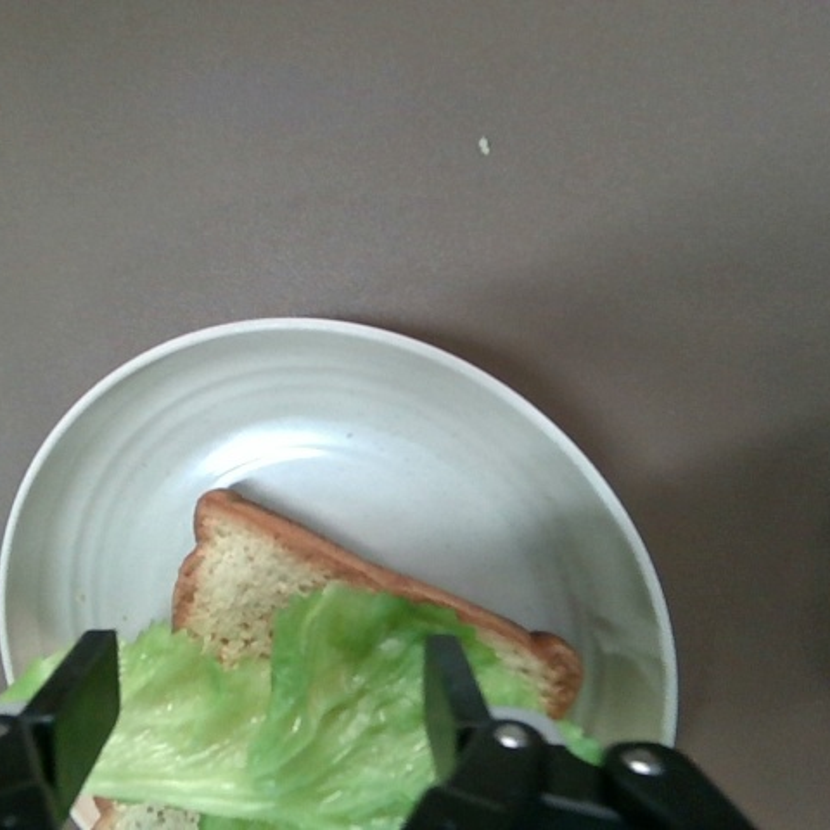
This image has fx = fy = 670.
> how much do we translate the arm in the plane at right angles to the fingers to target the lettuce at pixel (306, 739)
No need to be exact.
1 centimeter to the right, 2 centimeters down
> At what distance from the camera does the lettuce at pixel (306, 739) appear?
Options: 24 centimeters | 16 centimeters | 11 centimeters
16 centimeters
